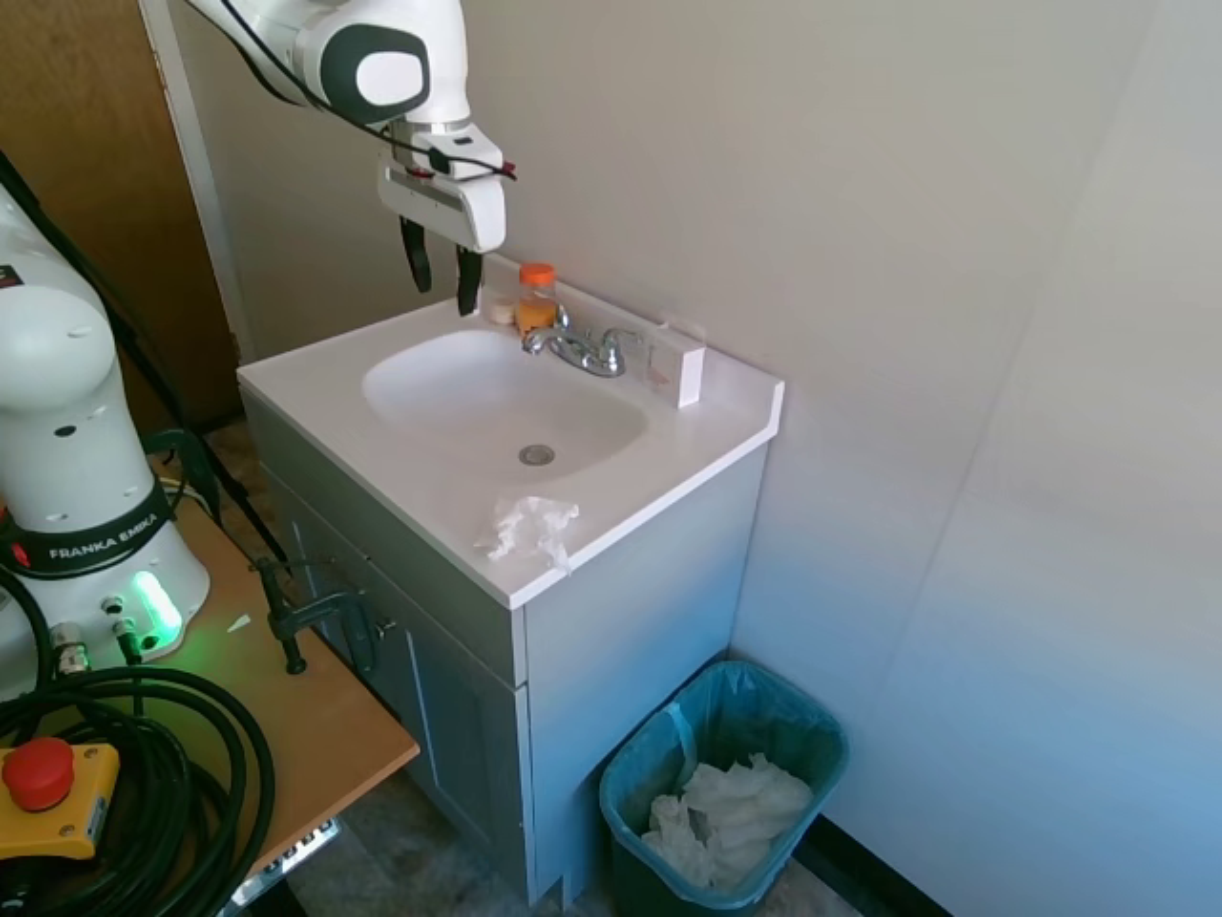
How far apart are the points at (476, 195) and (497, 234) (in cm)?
4.9
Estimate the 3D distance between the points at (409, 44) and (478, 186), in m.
0.141
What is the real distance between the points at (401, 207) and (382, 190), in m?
0.039
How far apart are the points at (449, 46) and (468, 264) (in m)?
0.220
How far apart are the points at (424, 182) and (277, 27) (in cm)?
19.5
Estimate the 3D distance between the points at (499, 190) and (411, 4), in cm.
18.3
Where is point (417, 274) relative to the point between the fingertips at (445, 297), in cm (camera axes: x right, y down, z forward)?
-3.6, -2.9, 0.2
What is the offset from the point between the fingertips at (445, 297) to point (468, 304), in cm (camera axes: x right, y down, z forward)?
3.5, 1.6, -3.2
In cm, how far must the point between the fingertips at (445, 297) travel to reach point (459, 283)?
6.0
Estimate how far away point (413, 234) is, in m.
0.906
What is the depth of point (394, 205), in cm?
89.5
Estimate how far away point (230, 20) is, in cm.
69.1
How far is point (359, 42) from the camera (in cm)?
66.8
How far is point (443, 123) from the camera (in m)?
0.776
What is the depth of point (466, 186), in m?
0.778
